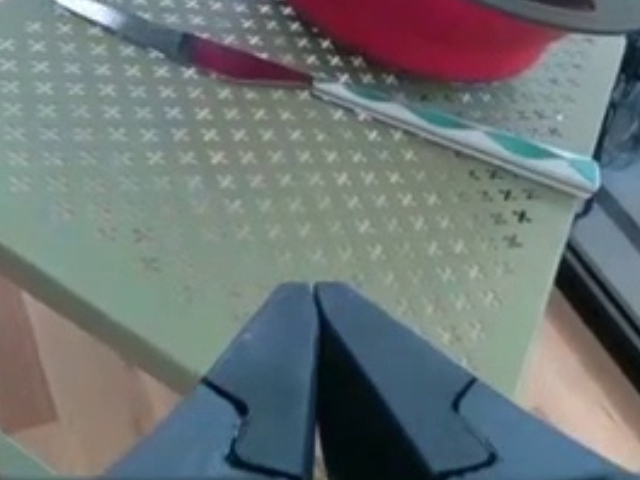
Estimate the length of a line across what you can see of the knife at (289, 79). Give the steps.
Real size ≈ 22.7 cm
Edges: (55, 1), (600, 183)
Apparent size = √((600 - 55)² + (183 - 1)²) = 575 px
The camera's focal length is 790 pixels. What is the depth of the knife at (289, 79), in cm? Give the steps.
Distance = focal length × real size / apparent size = 790 × 22.7 / 575 = 31.2 cm
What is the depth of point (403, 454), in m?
0.065
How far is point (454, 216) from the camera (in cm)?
28.7
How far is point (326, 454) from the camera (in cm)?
9.1
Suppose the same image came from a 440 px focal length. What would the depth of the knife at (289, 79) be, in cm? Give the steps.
Distance = focal length × real size / apparent size = 440 × 22.7 / 575 = 17.4 cm
